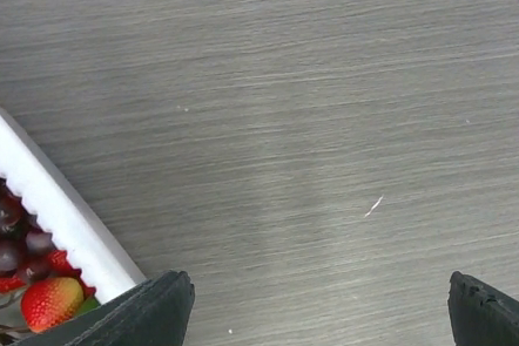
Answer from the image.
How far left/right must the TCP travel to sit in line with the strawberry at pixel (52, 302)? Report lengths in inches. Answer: 6.9 inches to the left
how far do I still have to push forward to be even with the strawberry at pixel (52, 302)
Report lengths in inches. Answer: roughly 2.8 inches
